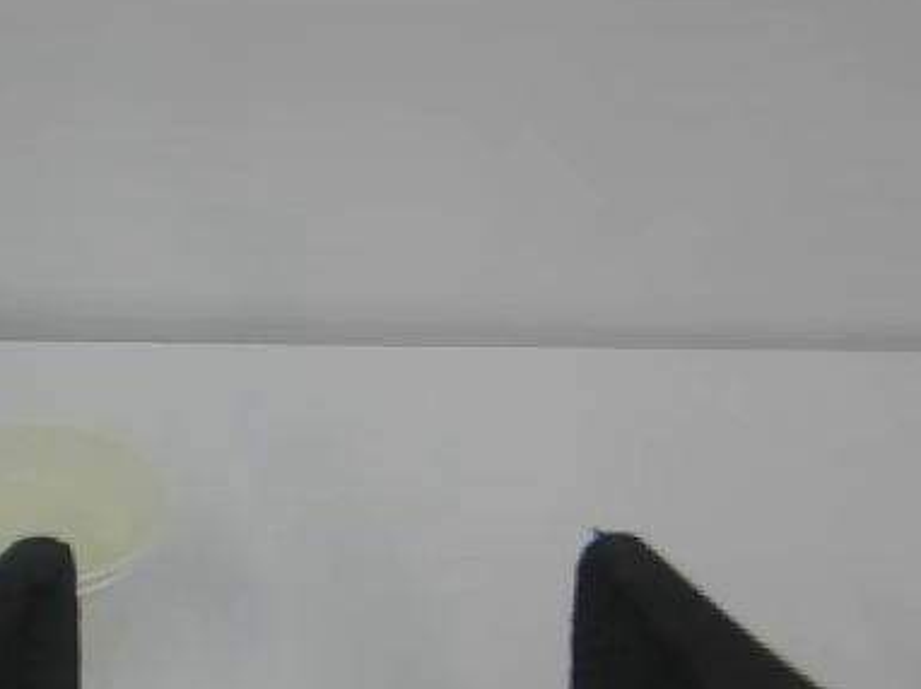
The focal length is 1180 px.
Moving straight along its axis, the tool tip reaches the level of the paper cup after 232 mm.
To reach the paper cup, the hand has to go left.
